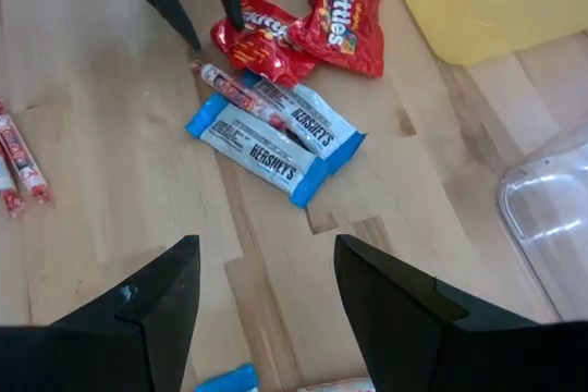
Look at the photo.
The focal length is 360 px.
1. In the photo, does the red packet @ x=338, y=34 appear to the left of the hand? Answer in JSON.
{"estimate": false}
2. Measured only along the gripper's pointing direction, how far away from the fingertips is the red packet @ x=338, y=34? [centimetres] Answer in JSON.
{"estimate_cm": 16.5}
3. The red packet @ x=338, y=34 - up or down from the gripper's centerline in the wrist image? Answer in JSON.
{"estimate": "up"}
